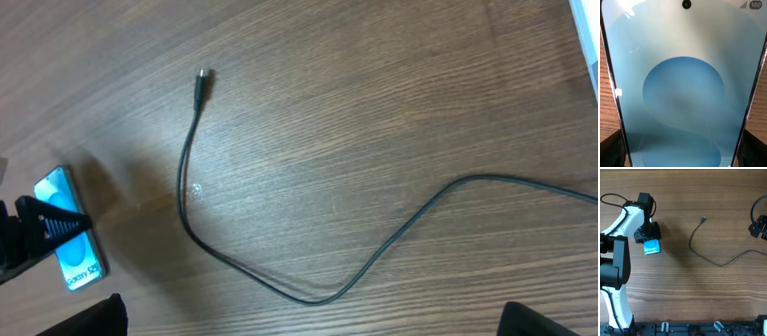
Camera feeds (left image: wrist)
The surface at [463, 77] is how far from the camera? -> Looks like 28.6 cm.
Let me know the depth of the surface at [78, 36]. -> I'd estimate 46.1 cm.
Tell me how far into the scene the surface at [166, 97] sits, measured from the camera. -> Somewhere near 40.7 cm.
Which object has the greater depth, the surface at [92, 247] or the surface at [485, 252]? -> I think the surface at [92, 247].
More than 50 cm between the camera and the surface at [558, 244]? Write 1 for yes and 0 for no. -> 0
How far off is the surface at [454, 160] from whoever took this picture? -> About 29.0 cm from the camera.
